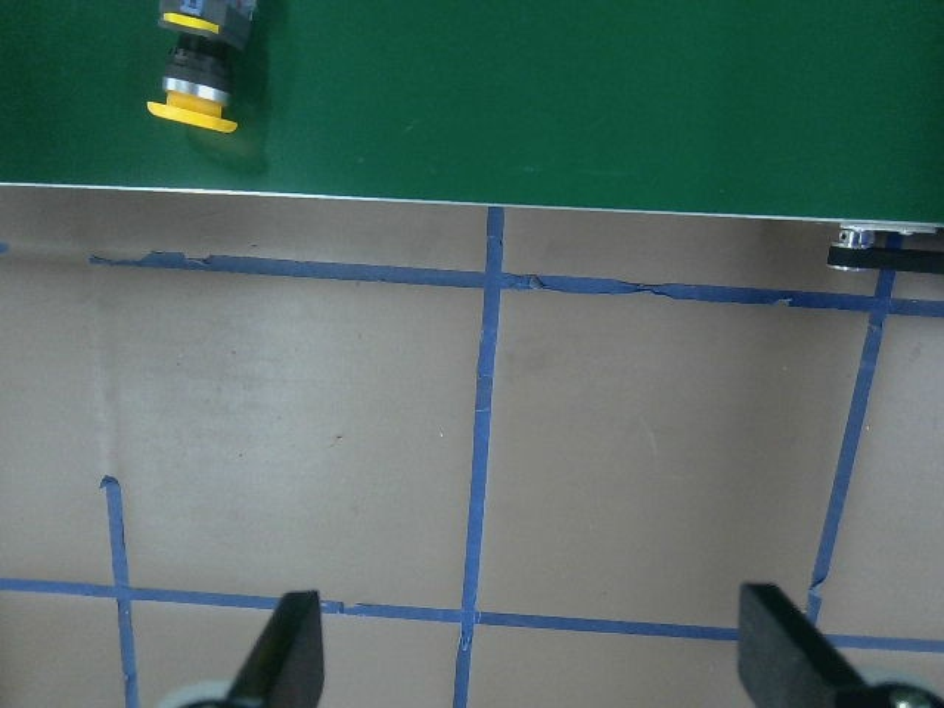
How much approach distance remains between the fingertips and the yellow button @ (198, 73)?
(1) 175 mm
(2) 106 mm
(1) 175 mm

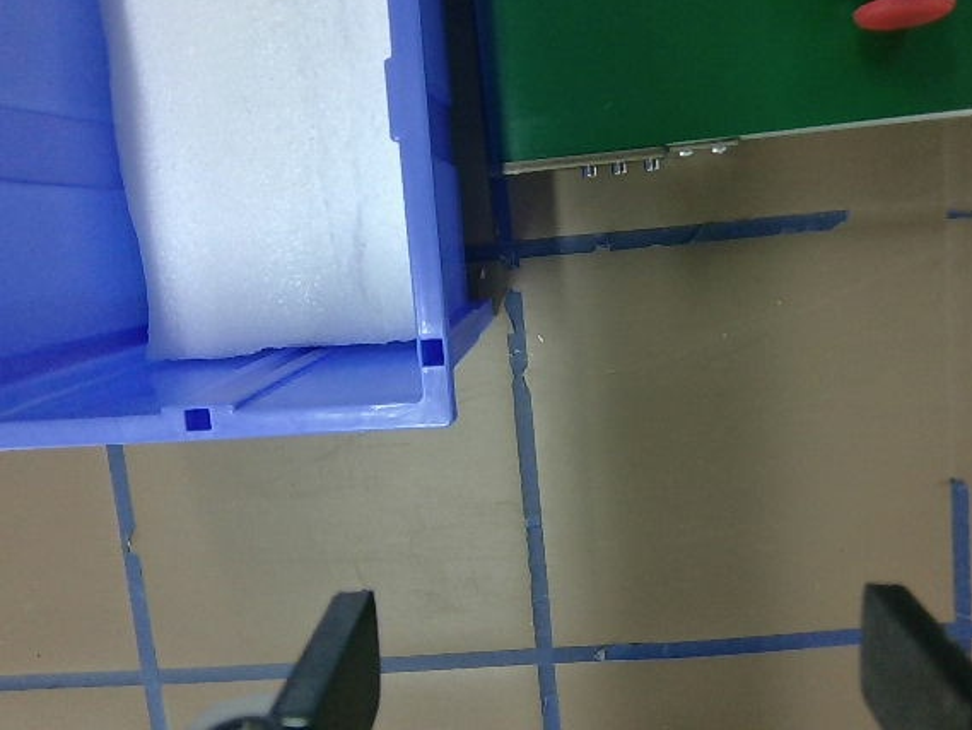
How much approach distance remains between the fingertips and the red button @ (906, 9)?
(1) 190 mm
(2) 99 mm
(1) 190 mm

